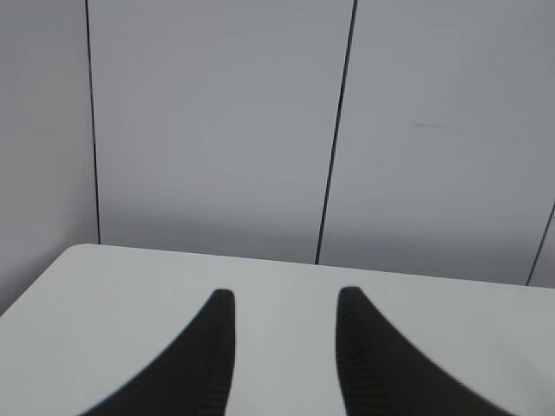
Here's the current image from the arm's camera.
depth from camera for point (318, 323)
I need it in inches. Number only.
20.8

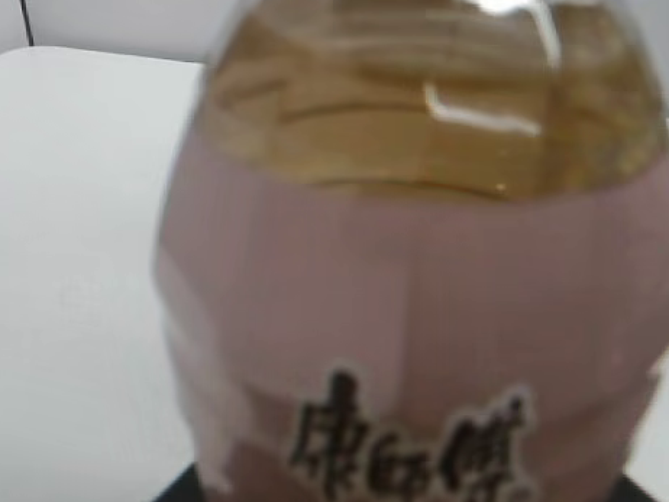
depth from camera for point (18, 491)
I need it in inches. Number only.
8.7

